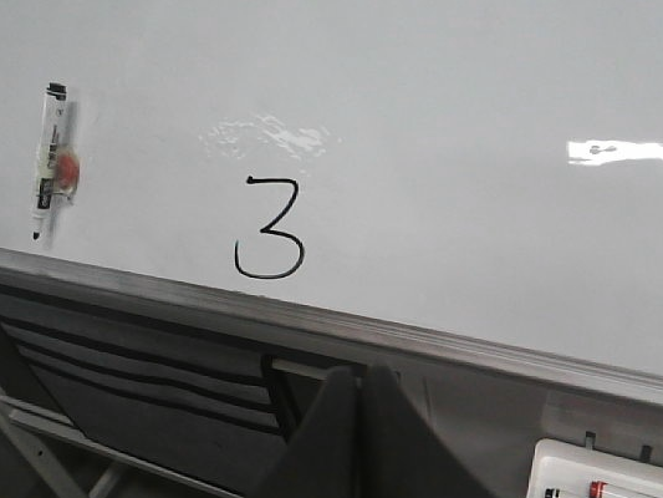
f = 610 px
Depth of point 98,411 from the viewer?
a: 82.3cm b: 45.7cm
a
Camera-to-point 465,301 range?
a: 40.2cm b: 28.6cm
a
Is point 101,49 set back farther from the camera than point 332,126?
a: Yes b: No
a
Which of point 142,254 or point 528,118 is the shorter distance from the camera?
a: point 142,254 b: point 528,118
b
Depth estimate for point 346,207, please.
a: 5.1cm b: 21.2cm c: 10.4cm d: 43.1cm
d
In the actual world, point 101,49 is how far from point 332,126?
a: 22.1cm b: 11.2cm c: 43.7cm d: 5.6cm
a
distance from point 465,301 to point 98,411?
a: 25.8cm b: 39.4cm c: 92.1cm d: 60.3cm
d
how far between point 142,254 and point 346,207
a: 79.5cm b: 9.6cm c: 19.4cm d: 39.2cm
c
